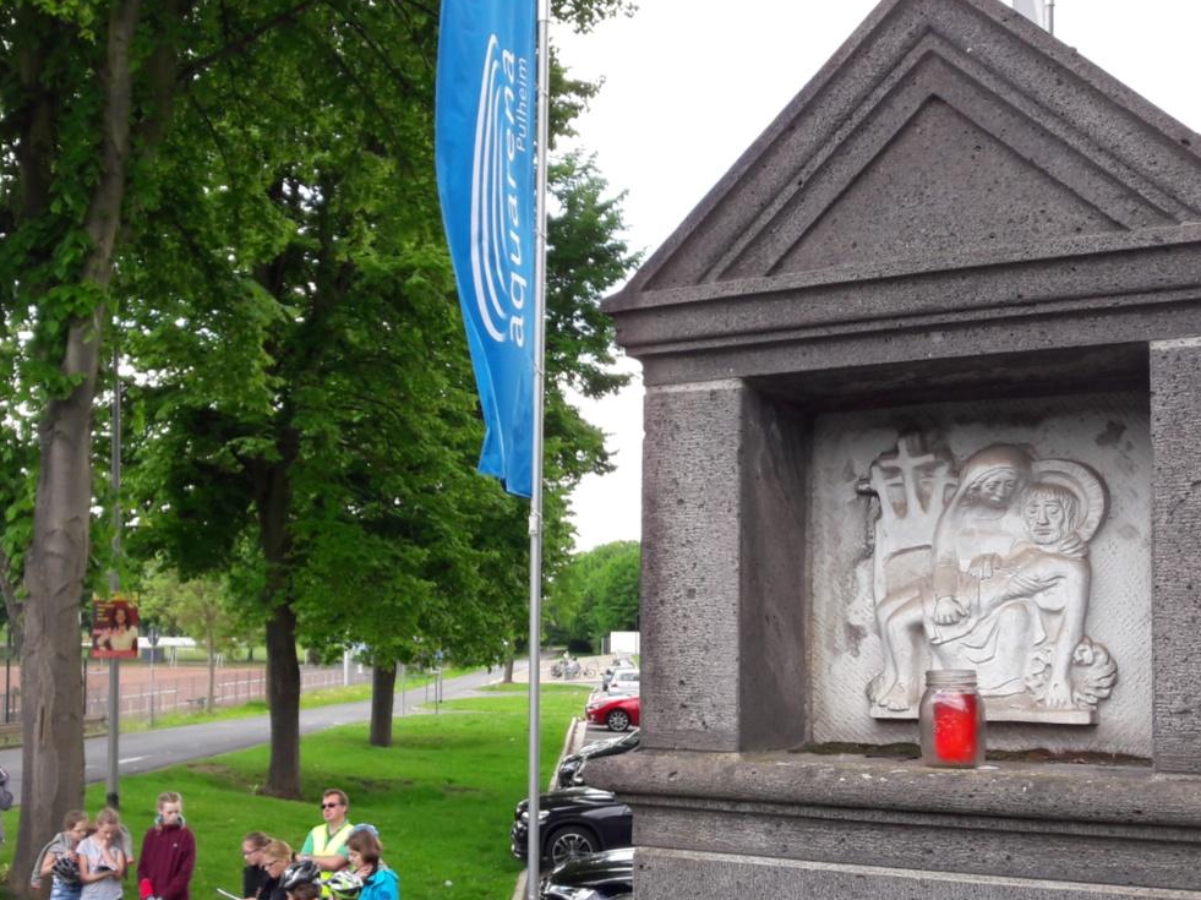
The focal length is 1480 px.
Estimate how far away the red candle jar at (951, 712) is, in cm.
384.4
